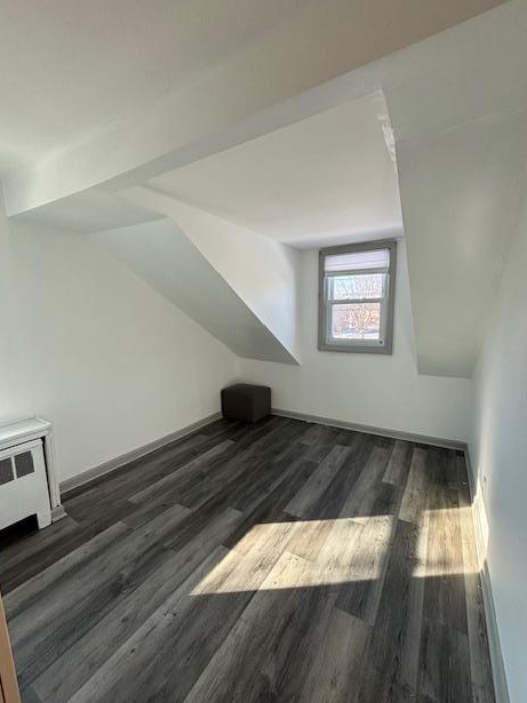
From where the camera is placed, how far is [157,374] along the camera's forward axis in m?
3.21

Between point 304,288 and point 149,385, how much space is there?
2.13m

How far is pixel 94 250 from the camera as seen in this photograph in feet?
8.43

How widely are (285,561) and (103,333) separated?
2.26 meters

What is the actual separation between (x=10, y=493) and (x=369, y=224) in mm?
3310

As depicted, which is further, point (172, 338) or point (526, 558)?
point (172, 338)

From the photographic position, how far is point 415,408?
3302 millimetres

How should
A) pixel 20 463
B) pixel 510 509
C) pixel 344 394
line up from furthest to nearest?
pixel 344 394
pixel 20 463
pixel 510 509

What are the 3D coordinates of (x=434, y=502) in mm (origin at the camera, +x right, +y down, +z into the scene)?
(1306, 1150, 2308)

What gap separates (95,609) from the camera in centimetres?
151

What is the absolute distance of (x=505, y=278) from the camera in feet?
5.57

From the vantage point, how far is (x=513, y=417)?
1.33m

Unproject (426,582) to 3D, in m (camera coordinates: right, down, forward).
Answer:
(0.89, 1.25, 1.64)

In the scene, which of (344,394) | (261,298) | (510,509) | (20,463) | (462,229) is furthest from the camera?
(344,394)

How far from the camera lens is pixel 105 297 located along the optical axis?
267 centimetres

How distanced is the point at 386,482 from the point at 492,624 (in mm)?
1236

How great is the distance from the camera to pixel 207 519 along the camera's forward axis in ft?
7.09

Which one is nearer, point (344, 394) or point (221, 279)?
point (221, 279)

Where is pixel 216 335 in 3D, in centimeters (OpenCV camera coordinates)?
(-59, -20, 385)

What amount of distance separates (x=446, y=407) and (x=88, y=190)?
3.50 meters

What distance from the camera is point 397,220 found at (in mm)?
2530

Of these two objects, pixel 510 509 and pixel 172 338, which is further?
pixel 172 338

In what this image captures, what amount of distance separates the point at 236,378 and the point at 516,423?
3.44 m
